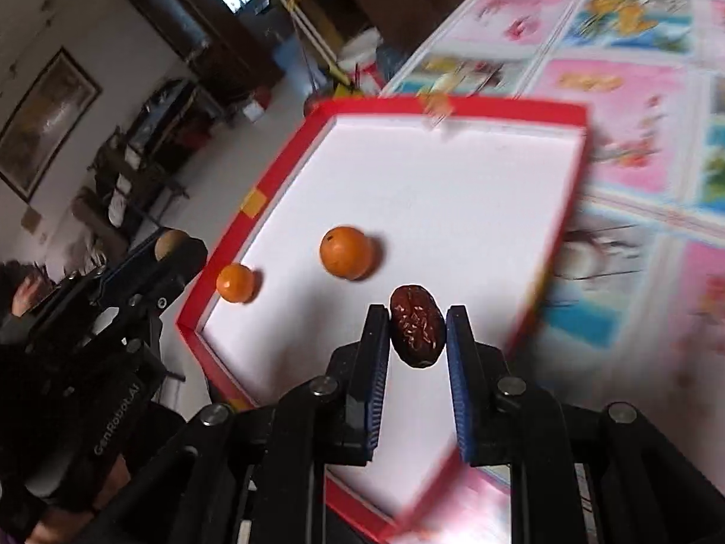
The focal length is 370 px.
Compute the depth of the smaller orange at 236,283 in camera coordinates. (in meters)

0.255

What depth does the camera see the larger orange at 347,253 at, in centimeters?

21.0

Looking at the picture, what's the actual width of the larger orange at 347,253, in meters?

0.033

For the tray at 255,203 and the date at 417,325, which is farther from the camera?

tray

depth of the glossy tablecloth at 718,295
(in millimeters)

127

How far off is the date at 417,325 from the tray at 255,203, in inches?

9.9

